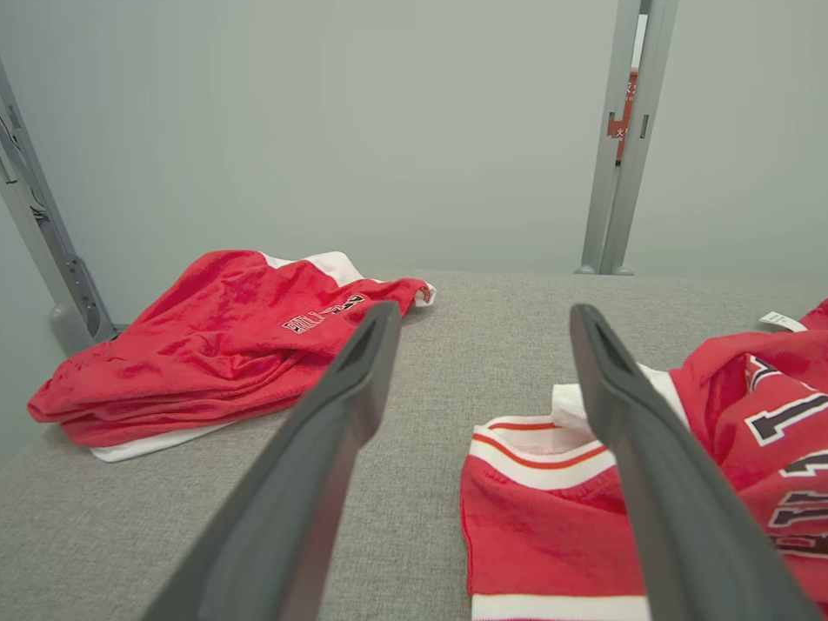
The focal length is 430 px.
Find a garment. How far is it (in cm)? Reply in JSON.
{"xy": [222, 354], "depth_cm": 28.7}
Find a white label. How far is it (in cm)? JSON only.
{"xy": [774, 317], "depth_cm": 35.5}
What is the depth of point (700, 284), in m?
0.433
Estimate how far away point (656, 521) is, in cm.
6.2
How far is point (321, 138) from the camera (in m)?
0.675
